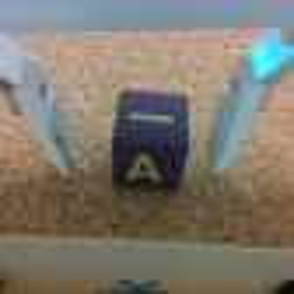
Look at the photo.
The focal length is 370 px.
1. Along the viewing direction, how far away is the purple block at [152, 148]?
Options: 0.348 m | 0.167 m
0.167 m
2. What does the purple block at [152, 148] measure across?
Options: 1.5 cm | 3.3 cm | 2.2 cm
3.3 cm
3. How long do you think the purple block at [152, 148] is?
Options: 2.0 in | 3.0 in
2.0 in
